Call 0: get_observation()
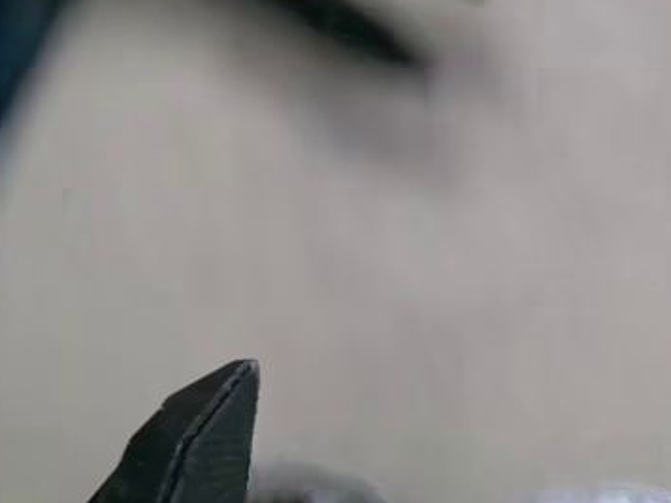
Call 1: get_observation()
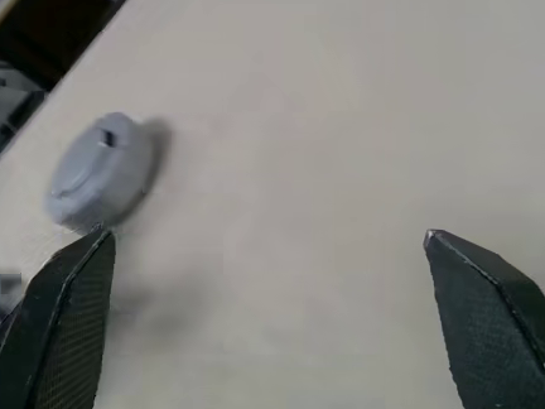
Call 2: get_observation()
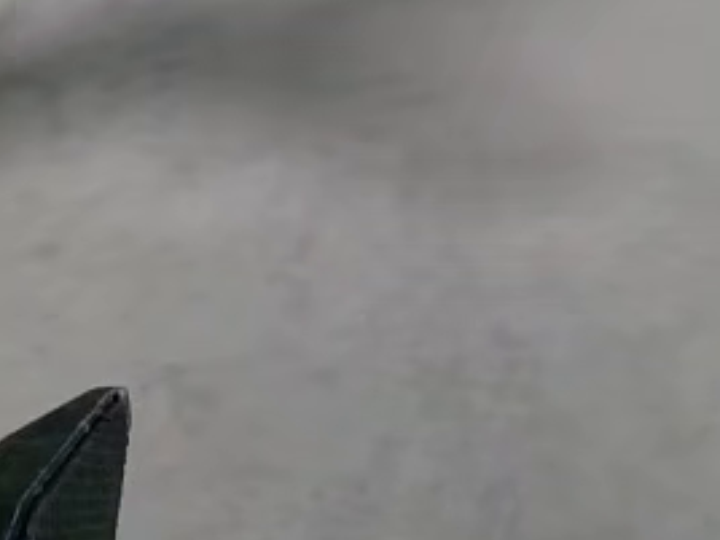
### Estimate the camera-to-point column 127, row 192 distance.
10.5in from the camera.

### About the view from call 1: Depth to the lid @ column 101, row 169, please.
Maybe 12.5in.

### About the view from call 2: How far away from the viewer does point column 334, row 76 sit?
It's roughly 10.9in from the lens.

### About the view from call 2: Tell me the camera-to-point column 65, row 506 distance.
Around 3.3in.

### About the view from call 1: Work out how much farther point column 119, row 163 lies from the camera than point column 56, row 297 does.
By about 9.6in.

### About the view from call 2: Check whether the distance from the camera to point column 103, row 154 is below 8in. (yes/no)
no

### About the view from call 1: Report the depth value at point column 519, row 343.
Approximately 3.0in.

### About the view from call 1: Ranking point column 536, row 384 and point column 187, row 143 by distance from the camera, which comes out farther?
Point column 187, row 143.

